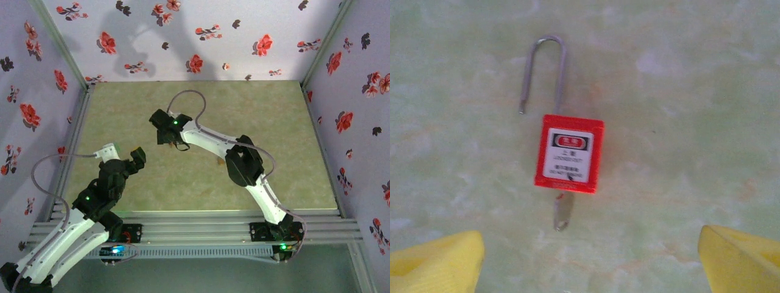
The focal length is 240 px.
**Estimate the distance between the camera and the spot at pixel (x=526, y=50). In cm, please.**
17.2

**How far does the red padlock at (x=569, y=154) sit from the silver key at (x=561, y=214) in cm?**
4.6

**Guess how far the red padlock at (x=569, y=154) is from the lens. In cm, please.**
14.5

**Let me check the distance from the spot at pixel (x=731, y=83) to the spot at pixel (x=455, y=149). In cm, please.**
20.0

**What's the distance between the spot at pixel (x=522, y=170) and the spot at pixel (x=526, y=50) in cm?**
8.7

